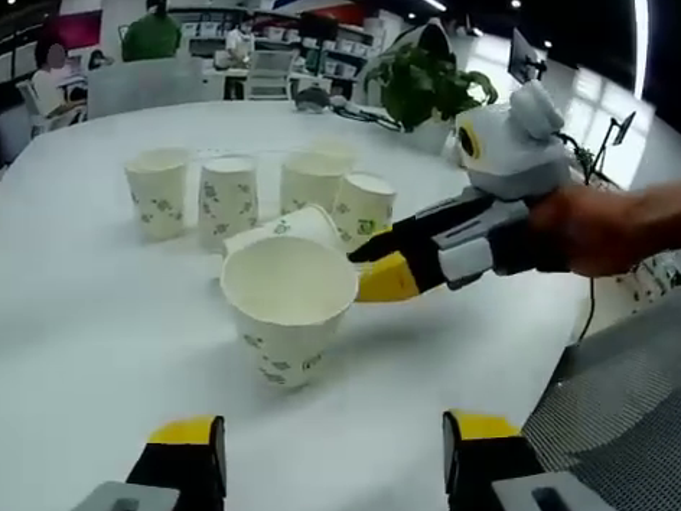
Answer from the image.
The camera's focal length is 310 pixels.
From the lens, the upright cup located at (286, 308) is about 20 cm away.
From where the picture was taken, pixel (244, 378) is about 19 cm away.
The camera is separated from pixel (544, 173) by 17 cm.
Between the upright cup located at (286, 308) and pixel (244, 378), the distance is 6 cm.
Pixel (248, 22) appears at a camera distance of 384 cm.
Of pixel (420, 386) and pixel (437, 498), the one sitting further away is pixel (420, 386).
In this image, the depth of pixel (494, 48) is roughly 449 cm.
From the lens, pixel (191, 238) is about 30 cm away.
